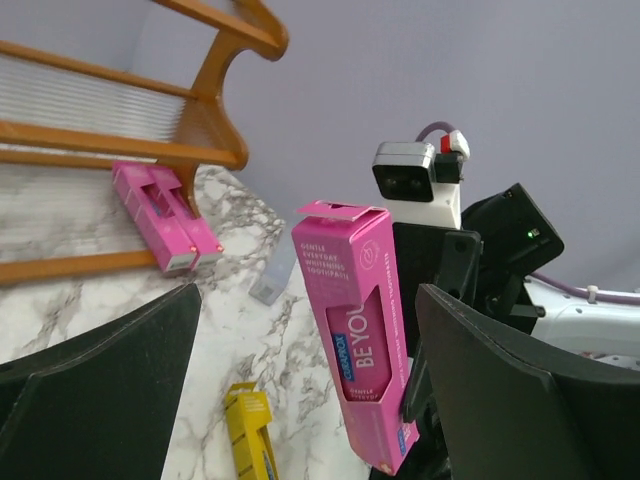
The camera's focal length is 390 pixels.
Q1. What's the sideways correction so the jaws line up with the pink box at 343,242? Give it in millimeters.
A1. 15 mm right.

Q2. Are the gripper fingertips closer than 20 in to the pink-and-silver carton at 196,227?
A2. Yes.

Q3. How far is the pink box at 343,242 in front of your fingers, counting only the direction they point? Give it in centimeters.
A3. 2.9 cm.

